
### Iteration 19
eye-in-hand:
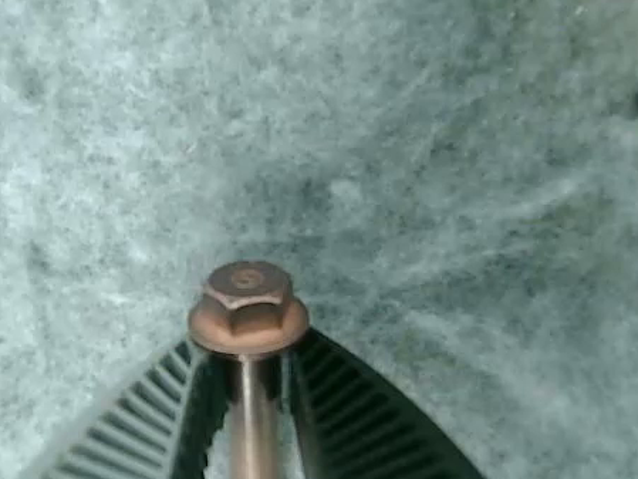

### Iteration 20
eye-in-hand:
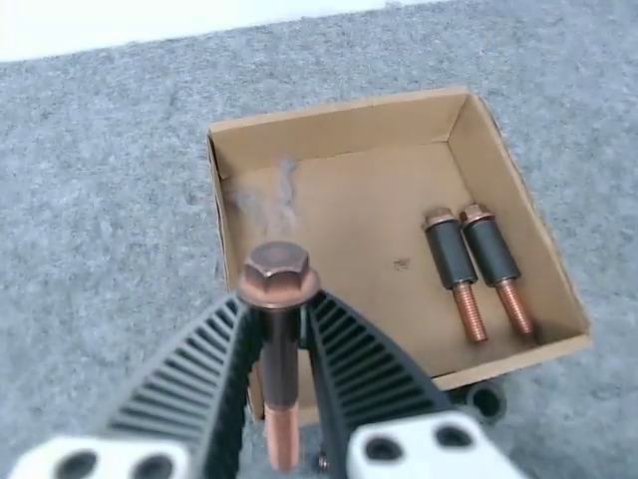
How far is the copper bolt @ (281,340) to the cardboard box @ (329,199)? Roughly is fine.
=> 14 cm
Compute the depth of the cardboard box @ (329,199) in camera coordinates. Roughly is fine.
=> 25 cm
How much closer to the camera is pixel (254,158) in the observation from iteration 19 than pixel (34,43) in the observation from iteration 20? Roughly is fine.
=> 18 cm
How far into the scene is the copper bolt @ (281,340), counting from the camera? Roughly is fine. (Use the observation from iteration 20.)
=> 12 cm
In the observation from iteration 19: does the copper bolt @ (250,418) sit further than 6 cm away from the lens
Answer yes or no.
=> Yes
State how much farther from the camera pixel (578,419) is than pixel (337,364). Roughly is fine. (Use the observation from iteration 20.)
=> 11 cm
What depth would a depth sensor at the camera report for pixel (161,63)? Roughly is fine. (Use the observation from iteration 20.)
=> 30 cm
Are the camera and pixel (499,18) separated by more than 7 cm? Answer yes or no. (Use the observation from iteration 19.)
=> Yes
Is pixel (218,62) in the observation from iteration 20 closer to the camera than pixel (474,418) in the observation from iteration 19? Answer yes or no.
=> No
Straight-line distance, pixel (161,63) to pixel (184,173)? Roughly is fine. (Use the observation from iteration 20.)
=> 9 cm
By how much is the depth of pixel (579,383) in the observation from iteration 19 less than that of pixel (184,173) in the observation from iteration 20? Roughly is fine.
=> 14 cm
